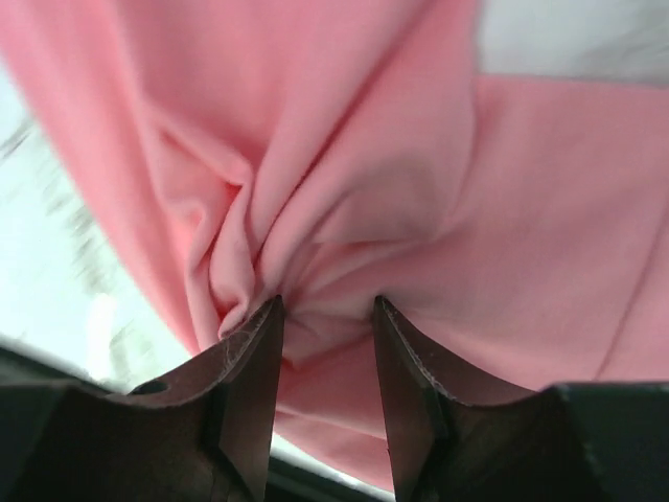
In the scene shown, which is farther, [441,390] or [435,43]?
[435,43]

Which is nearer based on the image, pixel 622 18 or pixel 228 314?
pixel 622 18

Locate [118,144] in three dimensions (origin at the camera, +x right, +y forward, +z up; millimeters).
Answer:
(-78, 148, 39)

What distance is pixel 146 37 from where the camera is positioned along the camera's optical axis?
0.442ft

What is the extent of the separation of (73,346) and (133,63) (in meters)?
0.13

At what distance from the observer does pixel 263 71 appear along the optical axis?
136mm

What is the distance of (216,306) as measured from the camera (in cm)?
15.8

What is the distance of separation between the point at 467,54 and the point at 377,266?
7.1 cm

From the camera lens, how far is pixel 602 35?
0.378 ft

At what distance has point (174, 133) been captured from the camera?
143 millimetres

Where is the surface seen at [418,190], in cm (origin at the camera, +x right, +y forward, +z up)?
(2.8, 13.1, 2.0)

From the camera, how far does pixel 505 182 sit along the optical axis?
12.8 centimetres

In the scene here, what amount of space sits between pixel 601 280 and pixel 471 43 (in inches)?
3.35

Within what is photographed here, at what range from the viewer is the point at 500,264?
0.13 m

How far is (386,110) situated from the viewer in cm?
12.6

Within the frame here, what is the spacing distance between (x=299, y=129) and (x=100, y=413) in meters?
0.11

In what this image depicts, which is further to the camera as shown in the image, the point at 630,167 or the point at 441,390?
the point at 630,167

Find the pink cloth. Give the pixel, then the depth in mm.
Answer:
[470, 209], 132 mm
